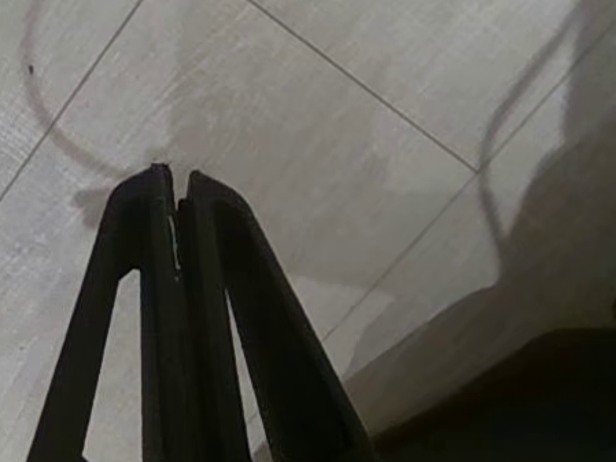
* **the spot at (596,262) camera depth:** 518 mm
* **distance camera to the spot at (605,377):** 520 mm
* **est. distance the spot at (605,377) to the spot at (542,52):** 177 mm
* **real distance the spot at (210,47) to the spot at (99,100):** 60 mm
